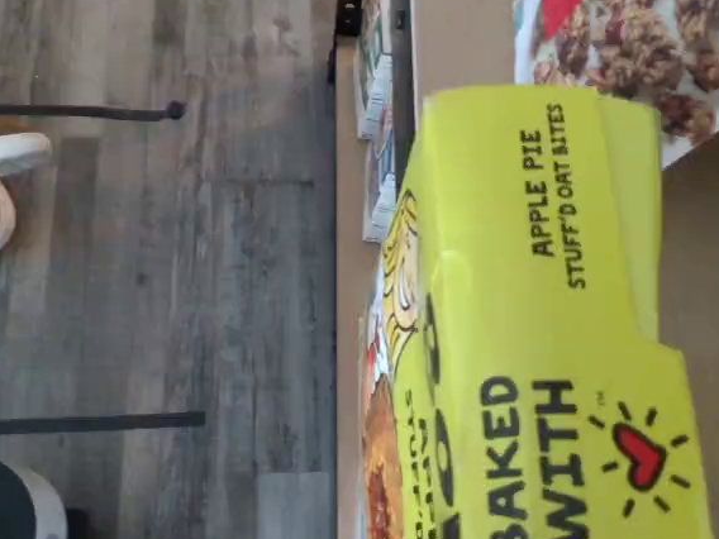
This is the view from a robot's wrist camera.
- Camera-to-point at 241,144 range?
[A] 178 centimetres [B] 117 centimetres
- [B] 117 centimetres
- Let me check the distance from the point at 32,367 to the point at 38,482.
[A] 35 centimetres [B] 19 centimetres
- [A] 35 centimetres
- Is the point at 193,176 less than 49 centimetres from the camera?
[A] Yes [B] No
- [B] No
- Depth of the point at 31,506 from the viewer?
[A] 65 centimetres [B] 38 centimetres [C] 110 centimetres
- [A] 65 centimetres
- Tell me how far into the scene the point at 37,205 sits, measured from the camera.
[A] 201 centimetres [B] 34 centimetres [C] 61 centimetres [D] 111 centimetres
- [D] 111 centimetres
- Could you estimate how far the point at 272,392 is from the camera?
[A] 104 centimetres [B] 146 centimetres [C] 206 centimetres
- [A] 104 centimetres
